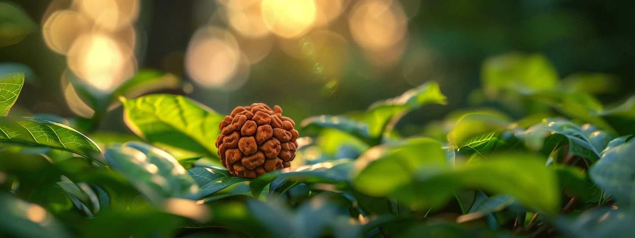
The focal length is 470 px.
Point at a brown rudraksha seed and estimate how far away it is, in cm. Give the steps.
Pixel: (256, 140)
Edge pixels: (218, 149), (297, 131)
Span in the image = sqrt((297 - 218)^2 + (149 - 131)^2) = 81 px
Actual span: about 2.1 cm
Depth = focal length * actual span / span in the image = 470 * 2.1 / 81 = 12.2 cm
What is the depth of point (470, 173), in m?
0.069
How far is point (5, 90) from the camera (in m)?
0.099
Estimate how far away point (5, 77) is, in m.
0.097
